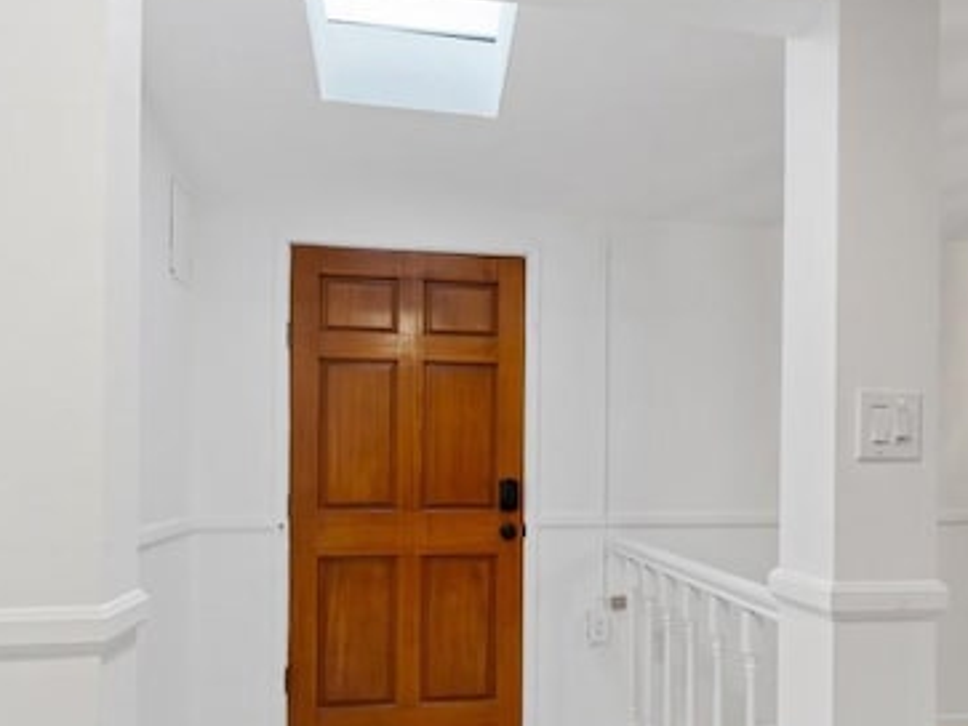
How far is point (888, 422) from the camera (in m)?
1.429
